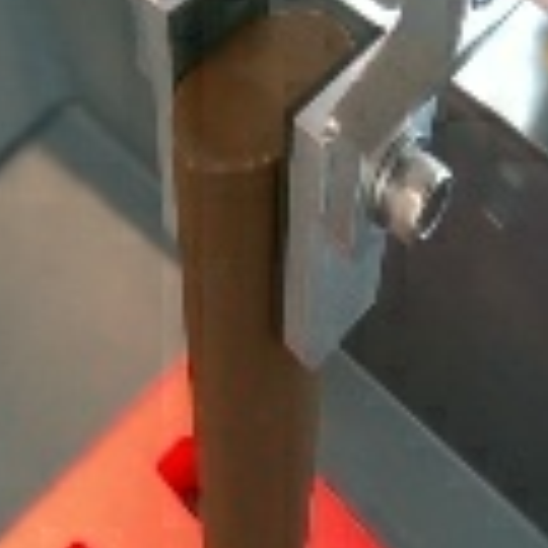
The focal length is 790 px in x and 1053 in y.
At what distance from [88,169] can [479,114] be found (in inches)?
11.21

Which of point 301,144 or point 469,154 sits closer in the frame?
point 301,144

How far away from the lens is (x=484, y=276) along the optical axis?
442 millimetres

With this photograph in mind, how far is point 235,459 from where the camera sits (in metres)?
0.168

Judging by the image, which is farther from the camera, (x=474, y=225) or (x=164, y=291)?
(x=164, y=291)

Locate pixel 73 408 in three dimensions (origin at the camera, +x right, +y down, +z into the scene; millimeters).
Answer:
(-124, 62, 482)

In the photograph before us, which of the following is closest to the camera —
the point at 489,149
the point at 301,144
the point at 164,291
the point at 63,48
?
the point at 301,144

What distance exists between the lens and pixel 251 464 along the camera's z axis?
0.169m

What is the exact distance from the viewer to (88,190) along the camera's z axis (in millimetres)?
566

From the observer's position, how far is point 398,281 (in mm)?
476

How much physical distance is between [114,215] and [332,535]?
0.247 metres

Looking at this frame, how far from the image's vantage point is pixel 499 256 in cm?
43.3

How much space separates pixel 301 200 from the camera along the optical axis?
0.406ft

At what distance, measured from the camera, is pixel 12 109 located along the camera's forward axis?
580 mm

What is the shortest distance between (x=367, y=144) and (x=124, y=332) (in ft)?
1.362

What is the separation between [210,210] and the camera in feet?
0.420

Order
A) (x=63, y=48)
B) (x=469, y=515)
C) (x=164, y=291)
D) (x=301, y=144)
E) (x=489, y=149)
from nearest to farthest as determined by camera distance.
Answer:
(x=301, y=144) < (x=489, y=149) < (x=469, y=515) < (x=164, y=291) < (x=63, y=48)

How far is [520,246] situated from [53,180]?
1.060ft

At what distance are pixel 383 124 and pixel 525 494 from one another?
0.393 metres

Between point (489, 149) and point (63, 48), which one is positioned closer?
point (489, 149)

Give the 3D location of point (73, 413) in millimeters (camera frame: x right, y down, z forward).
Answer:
(-124, 65, 479)

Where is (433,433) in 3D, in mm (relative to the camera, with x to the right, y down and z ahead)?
(99, 75, 492)

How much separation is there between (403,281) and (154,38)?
352 millimetres
